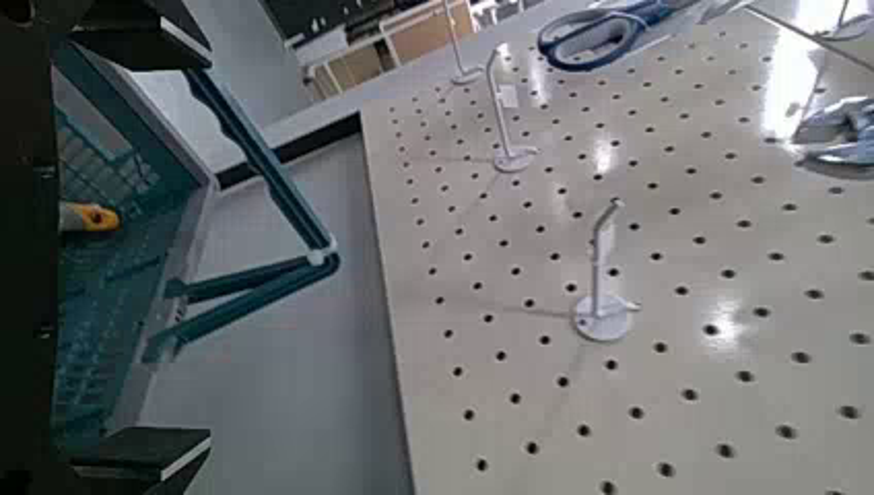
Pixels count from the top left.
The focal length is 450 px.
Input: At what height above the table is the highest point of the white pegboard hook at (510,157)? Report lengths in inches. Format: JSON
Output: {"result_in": 1.6}
